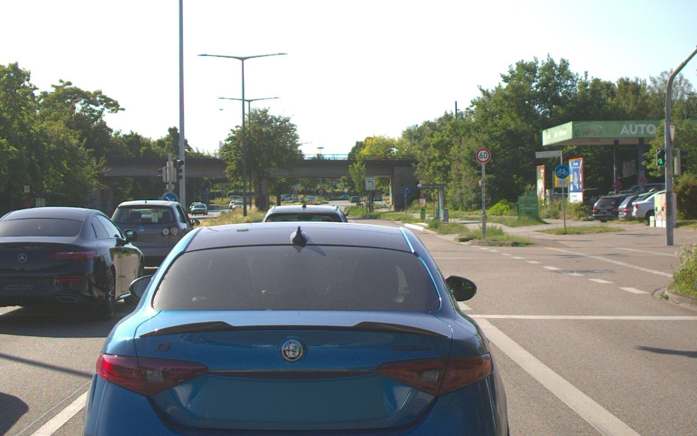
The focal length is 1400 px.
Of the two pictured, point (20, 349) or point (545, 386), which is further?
point (20, 349)

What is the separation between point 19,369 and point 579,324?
8002 millimetres

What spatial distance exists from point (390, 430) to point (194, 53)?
5476cm

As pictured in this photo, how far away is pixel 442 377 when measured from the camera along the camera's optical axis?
528 centimetres

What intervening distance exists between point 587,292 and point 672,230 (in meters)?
33.2

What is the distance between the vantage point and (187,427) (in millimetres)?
5327

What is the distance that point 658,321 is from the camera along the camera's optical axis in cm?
1848

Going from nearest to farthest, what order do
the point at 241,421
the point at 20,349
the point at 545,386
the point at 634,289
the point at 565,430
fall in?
the point at 241,421
the point at 565,430
the point at 545,386
the point at 20,349
the point at 634,289

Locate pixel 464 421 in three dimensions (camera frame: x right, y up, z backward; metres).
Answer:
(0.45, -0.77, -5.37)

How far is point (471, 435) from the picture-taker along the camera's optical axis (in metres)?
5.38

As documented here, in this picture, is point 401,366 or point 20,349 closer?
point 401,366

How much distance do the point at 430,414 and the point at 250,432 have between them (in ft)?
2.26

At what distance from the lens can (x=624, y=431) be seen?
959 cm

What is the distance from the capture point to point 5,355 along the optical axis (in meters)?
13.9

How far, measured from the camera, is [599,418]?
10.1m

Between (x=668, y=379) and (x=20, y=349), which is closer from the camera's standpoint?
(x=668, y=379)

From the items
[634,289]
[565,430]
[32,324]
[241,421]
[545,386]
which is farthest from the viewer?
[634,289]

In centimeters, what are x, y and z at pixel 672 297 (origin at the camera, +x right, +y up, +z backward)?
(519, -126, -2243)

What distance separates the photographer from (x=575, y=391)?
11556 millimetres

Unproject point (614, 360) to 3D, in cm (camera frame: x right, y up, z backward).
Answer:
(266, -141, -1401)

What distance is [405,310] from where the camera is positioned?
227 inches

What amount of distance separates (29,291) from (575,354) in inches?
259

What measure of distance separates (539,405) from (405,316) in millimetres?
5263
